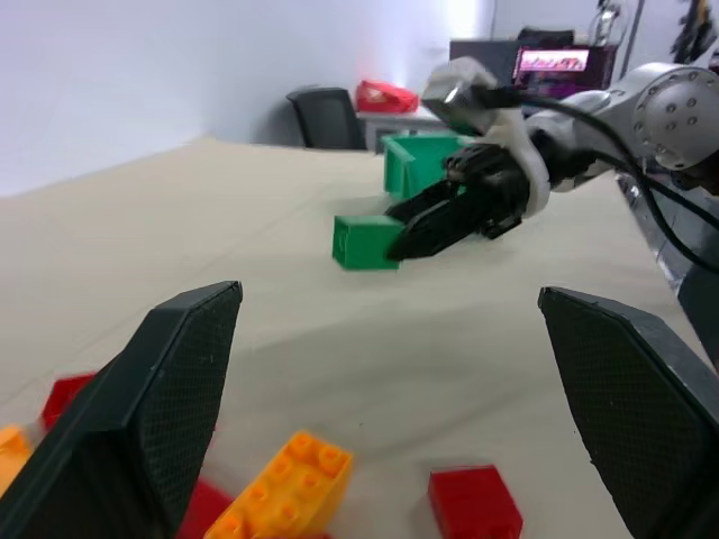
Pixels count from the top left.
Distance of pixel (566,294) from the lens? Reply in plain English.
Around 3.6 in.
Pixel (652,403) vs pixel (406,182): is the first one farther from the camera? (Y/N)
N
Camera distance of pixel (497,490)? Reply in plain English.
7.2 in from the camera.
Quick one: depth of pixel (79,355)? Reply in plain English.
11.4 in or so.
please estimate depth for pixel (611,366)
Reply in plain English.
Somewhere near 2.9 in.
Give me the range from the camera to pixel (47,378). Reply in plain English.
Depth: 10.5 in.
